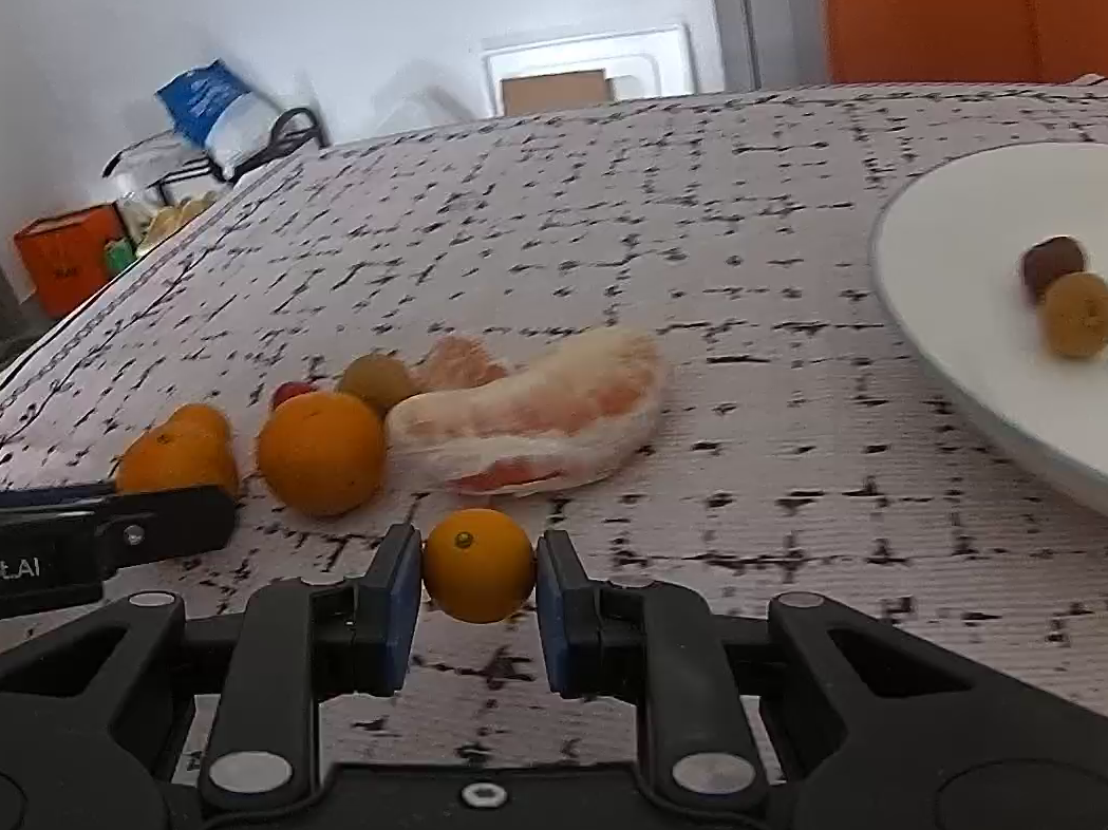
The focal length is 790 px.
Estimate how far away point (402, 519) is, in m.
0.228
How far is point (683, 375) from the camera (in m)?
0.249
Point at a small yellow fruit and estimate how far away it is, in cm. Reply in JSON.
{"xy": [475, 567], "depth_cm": 12.3}
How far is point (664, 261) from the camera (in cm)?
30.1
